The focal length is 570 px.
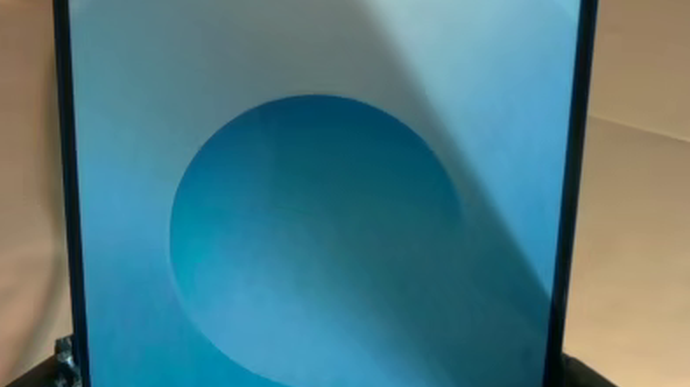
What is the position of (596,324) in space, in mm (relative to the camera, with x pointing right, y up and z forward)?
(370, -194, 859)

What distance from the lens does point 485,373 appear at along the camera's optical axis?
3.45 inches

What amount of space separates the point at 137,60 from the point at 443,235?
0.163 ft

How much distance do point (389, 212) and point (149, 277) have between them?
3.7cm

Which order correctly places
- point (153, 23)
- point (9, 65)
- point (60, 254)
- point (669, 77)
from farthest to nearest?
point (669, 77)
point (60, 254)
point (9, 65)
point (153, 23)

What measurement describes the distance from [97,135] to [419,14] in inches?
1.88

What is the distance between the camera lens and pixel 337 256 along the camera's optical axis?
0.274 feet

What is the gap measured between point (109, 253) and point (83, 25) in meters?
0.032

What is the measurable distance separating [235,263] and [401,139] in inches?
1.18

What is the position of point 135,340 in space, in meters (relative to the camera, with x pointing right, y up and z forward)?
(-0.032, -0.022, 0.085)

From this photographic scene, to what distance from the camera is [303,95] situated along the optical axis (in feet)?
0.257

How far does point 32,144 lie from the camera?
35.6 centimetres

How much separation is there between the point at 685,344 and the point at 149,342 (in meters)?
0.911

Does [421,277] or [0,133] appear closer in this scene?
[421,277]

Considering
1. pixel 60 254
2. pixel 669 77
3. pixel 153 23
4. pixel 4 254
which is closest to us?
pixel 153 23

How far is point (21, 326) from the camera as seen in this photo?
1.315ft

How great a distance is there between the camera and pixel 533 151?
0.264ft

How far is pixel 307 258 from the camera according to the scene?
83mm

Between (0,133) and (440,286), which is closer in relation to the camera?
(440,286)

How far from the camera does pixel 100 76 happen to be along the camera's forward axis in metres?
0.077

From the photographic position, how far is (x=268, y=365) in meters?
0.086

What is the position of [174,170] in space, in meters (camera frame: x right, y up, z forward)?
(-0.024, 0.003, 0.080)

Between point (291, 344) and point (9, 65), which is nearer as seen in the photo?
point (291, 344)
